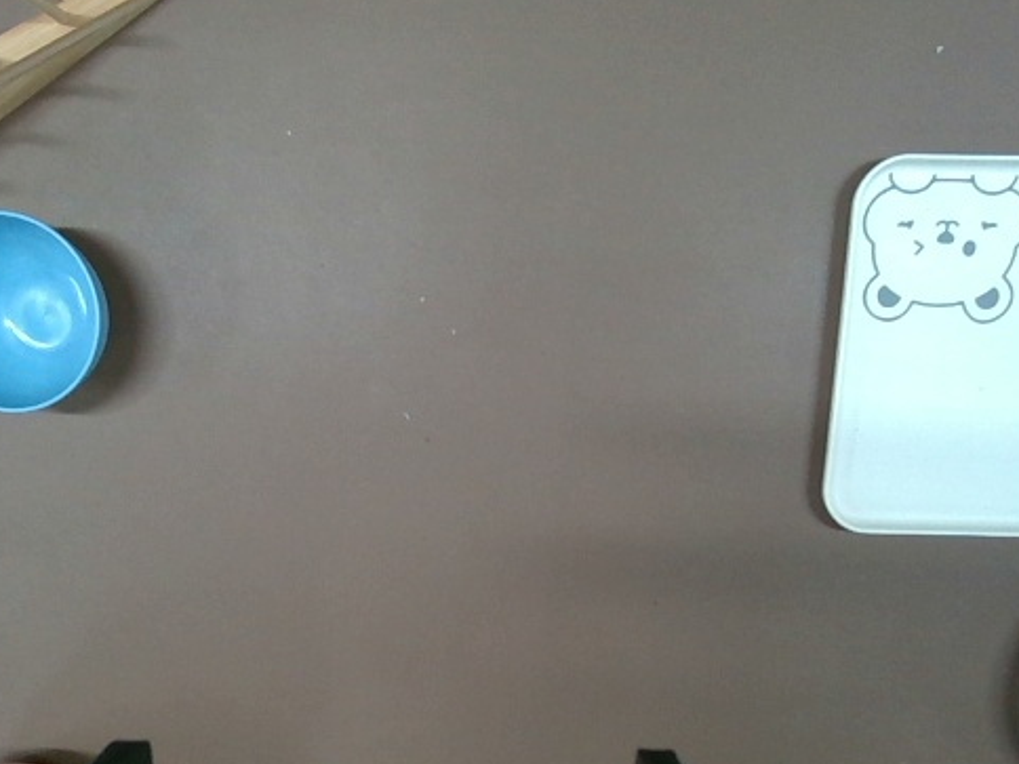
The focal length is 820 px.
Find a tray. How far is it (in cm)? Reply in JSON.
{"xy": [971, 421], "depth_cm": 59.3}
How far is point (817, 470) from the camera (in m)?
0.606
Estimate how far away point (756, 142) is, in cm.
56.6
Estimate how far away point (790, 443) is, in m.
0.603
